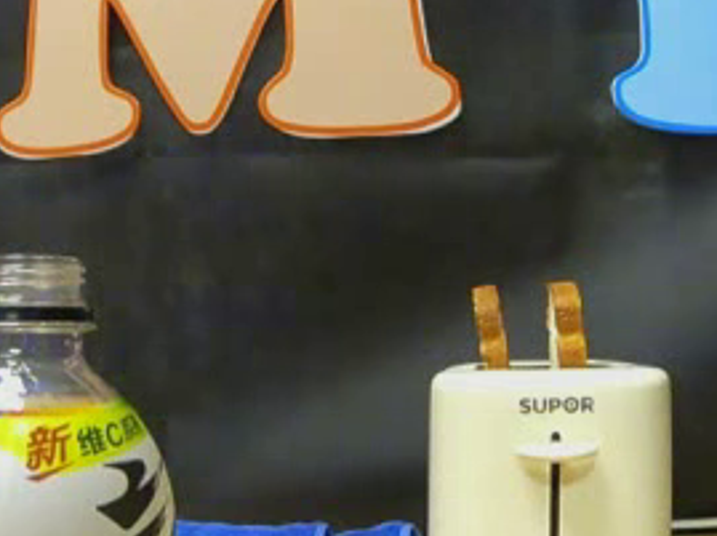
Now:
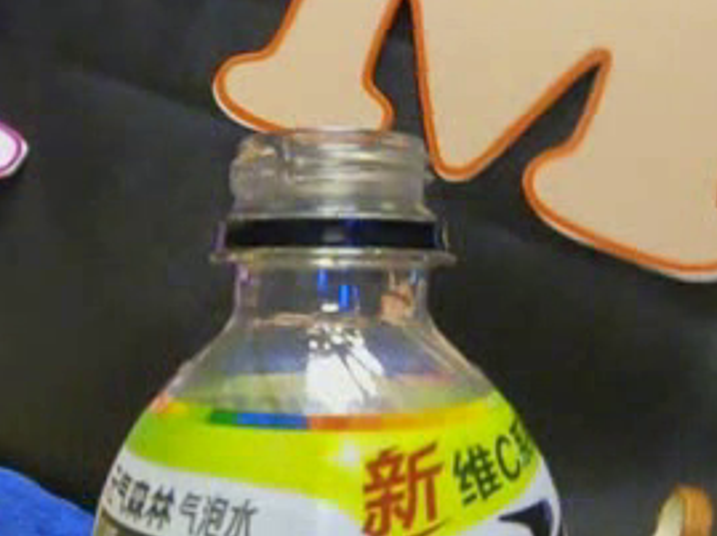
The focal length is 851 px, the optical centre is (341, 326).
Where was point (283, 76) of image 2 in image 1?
[44, 110]
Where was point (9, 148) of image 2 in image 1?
out of view
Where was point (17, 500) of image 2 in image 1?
out of view
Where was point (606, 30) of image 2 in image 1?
out of view
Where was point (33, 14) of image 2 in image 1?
out of view
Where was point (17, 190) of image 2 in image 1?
out of view
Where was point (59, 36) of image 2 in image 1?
out of view
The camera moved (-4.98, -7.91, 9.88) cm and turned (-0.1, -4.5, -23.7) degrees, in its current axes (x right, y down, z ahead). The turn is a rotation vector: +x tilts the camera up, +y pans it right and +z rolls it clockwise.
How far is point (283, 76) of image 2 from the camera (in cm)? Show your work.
Same point in image 1: (44, 110)
Lens distortion: too large to triangulate
Depth: about 54.5 cm
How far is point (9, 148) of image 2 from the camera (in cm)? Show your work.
Same point in image 1: out of view, so can't triangulate
Depth: about 64.4 cm
